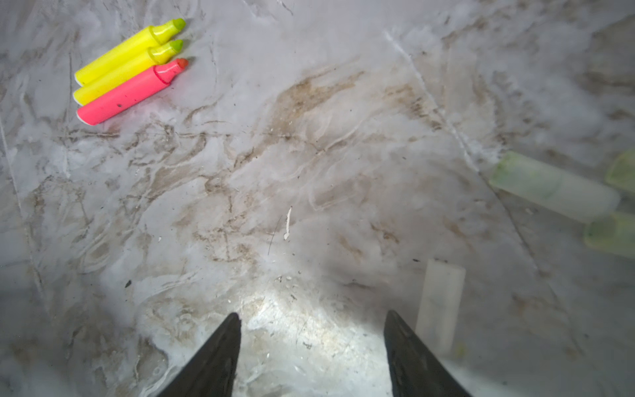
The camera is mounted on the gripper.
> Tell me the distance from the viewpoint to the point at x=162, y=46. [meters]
About 0.169 m.
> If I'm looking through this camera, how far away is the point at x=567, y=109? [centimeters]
I'd say 9.8 cm.
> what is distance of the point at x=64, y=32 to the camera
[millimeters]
Roughly 236 mm.
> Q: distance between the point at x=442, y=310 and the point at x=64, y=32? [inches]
Approximately 16.2 in.
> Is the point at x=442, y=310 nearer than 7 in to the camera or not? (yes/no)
Yes
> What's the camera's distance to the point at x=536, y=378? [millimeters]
96 mm from the camera.
